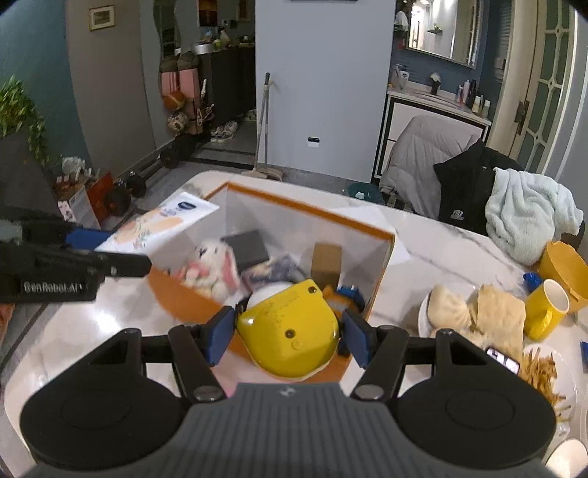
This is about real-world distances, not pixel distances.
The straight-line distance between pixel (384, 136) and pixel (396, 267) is 1.6 metres.
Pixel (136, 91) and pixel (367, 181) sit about 2.1 metres from each other.
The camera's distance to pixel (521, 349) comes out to 0.3 metres.
